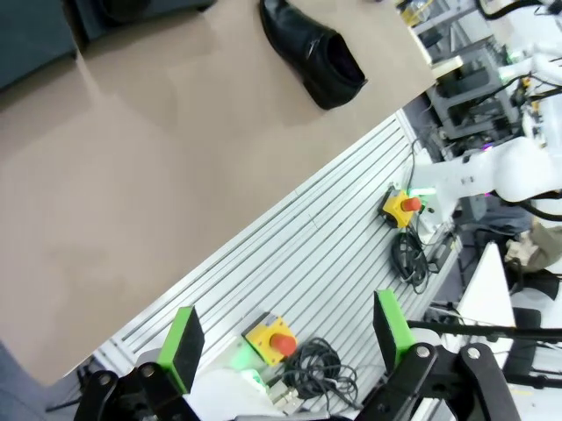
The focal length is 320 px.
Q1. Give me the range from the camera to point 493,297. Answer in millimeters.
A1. Estimated at 1045 mm.

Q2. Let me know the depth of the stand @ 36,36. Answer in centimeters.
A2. About 25.9 cm from the camera.

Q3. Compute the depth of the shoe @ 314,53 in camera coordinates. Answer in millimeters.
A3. 501 mm or so.

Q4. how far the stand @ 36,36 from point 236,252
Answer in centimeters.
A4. I get 51.1 cm.

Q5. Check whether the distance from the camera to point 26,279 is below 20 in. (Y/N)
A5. Y

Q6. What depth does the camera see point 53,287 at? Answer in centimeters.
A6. Somewhere near 32.4 cm.

